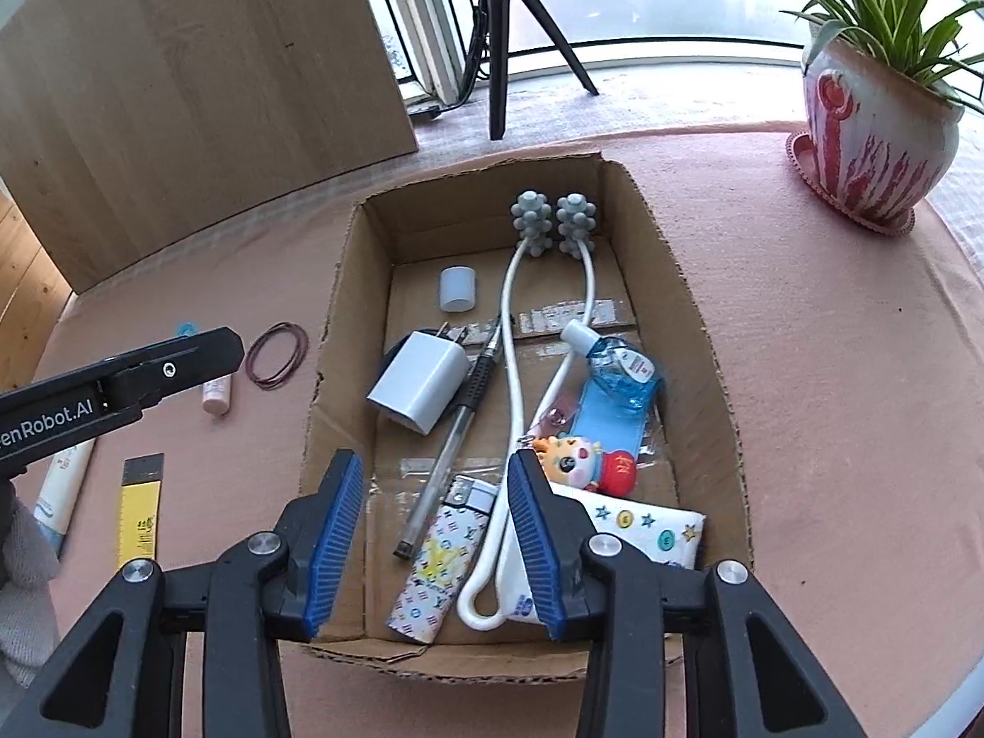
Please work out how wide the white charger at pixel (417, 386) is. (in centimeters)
3.7 cm, roughly.
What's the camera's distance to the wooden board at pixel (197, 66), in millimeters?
Looks like 321 mm.
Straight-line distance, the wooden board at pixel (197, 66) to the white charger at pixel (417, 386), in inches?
Looks like 15.4 in.
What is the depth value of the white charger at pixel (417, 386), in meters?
About 0.220 m from the camera.
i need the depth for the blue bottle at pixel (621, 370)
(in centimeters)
The blue bottle at pixel (621, 370) sits about 19.5 cm away.
